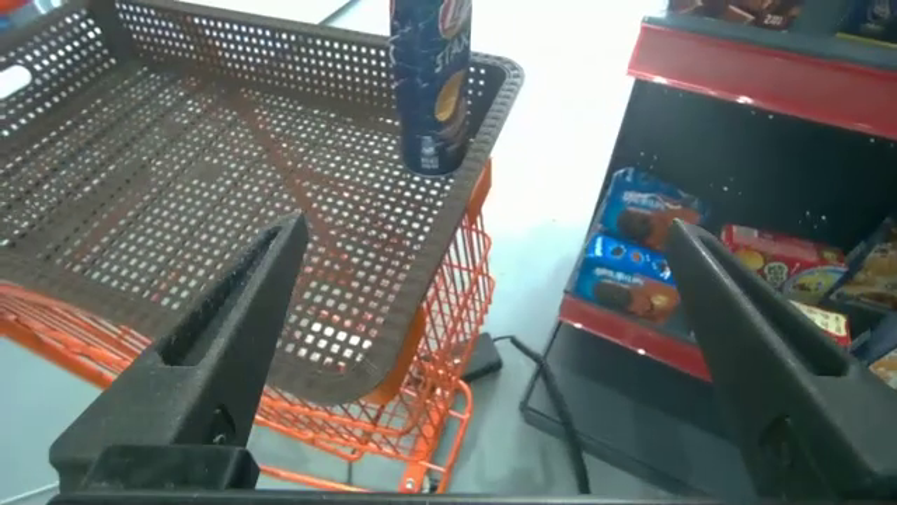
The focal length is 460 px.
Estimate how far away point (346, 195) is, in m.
0.44
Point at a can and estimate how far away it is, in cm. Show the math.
Pixel: (415, 70)
Endpoints: (394, 87), (467, 87)
Apparent span = 467 − 394 = 73 px
Physical span ≈ 5.9 cm
Depth = focal length × physical span ÷ apparent span = 460 × 5.9 ÷ 73 = 37.2 cm
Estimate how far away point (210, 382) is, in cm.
8.0
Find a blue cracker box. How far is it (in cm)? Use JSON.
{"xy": [646, 202], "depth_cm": 67.7}
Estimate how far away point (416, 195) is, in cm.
44.1
